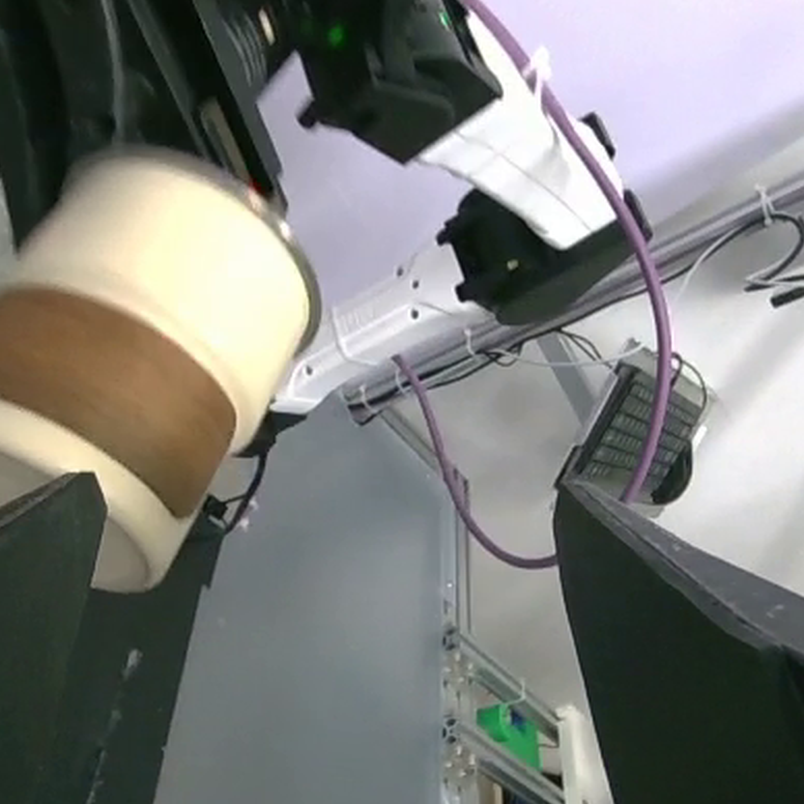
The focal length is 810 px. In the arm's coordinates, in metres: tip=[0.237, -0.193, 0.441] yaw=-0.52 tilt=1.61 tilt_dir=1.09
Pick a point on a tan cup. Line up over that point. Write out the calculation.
Tan cup: pixel (127, 361)
Spot straight below the gripper: (156, 578)
Gap right in the image ≈ -0.031 m
Gap up in the image ≈ 0.028 m
Image right, in the arm's axes = (cos(yaw), sin(yaw)) = (cos(-0.52), sin(-0.52)) = (0.868, -0.497)
Image up, in the arm's axes = (-sin(yaw), cos(yaw)) = (0.497, 0.868)
Move = gap right · image right + gap up · image up = -0.031 · (0.868, -0.497) + 0.028 · (0.497, 0.868) = (-0.013, 0.040) m
New position = tip + move = (0.237, -0.193) + (-0.013, 0.040) = (0.224, -0.153) m
Distance to move = √((-0.013)² + 0.040²) = 0.042 m
Lined up before moving (within 0.02 m)? 0.042 ≥ 0.02, so no
